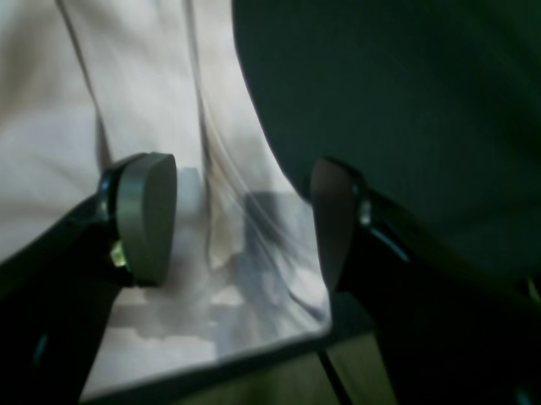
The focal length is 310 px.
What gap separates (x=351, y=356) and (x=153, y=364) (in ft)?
0.405

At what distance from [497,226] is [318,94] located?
5.39 inches

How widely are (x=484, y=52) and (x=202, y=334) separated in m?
0.222

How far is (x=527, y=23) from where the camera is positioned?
0.178 m

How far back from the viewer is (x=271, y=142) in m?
0.165

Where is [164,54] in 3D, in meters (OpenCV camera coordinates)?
(-0.053, -0.074, 0.148)

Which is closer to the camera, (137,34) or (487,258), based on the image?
(137,34)

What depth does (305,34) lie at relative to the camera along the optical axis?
15.7 centimetres

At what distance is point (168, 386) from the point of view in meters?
0.183

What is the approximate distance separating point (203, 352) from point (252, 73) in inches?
6.36

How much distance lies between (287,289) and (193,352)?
6.9 cm

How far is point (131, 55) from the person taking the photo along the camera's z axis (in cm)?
14.7

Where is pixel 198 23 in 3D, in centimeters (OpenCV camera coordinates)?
(-3.5, -8.8, 14.8)

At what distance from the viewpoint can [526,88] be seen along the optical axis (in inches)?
7.28

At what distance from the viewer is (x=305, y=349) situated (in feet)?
0.642

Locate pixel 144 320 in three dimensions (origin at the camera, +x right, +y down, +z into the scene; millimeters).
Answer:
(-74, 69, 173)

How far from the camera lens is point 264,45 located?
6.10 inches

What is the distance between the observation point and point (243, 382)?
0.192 meters

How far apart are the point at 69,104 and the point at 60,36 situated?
0.033 meters
